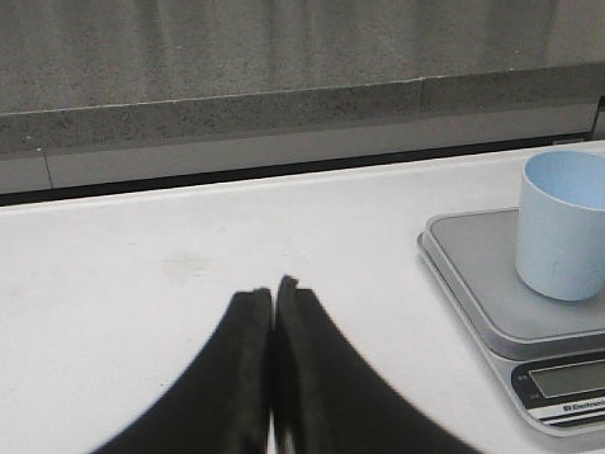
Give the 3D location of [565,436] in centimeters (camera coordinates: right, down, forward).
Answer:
(15.5, 12.4, 39.0)

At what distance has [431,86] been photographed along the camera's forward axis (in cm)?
62.0

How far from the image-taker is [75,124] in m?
0.561

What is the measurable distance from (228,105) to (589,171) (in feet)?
1.029

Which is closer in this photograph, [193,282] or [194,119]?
[193,282]

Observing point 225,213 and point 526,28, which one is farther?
point 526,28

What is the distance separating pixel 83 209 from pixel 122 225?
0.051 meters

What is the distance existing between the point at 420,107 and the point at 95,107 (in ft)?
1.039

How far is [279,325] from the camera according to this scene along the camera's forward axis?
4.38 inches

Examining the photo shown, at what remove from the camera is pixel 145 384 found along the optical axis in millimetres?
417

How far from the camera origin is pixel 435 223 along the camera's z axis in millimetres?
515

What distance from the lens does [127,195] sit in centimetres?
61.1

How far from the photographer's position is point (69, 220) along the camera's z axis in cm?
57.5

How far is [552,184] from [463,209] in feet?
0.530

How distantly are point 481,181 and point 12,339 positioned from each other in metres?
0.452

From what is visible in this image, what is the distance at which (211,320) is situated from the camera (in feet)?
1.536

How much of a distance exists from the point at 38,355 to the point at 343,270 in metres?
0.239

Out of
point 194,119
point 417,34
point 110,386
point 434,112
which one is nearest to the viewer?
point 110,386

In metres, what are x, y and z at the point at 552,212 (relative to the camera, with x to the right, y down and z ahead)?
(0.153, -0.009, 0.393)

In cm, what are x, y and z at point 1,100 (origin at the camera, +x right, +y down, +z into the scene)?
(-28.1, -11.8, 56.6)

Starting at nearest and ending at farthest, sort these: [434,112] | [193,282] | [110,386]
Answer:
1. [110,386]
2. [193,282]
3. [434,112]

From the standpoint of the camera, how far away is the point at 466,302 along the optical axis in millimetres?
449

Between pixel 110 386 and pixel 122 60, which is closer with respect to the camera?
pixel 110 386
